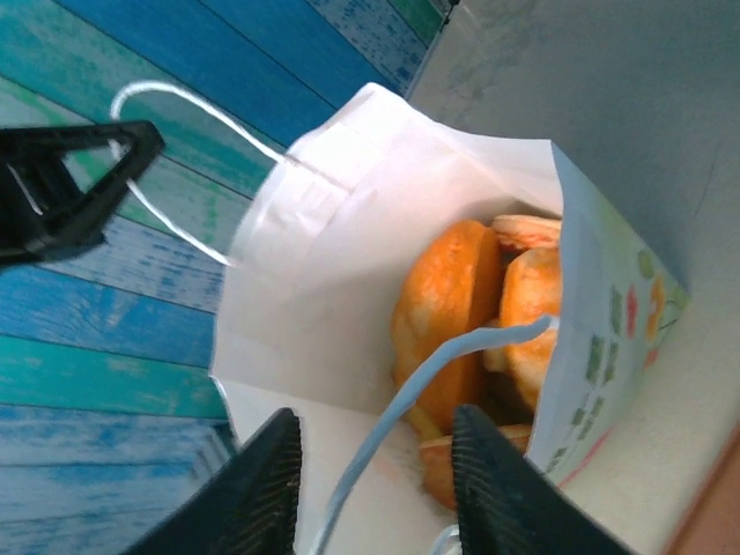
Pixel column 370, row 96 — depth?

Depth: 22.4 cm.

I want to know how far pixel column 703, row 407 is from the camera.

Close to 30.9 cm.

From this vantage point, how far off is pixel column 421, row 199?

About 28.3 cm from the camera.

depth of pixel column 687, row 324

Looks like 32.9 cm.

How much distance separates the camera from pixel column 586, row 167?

Roughly 41.6 cm.

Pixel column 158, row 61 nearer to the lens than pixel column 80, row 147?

No

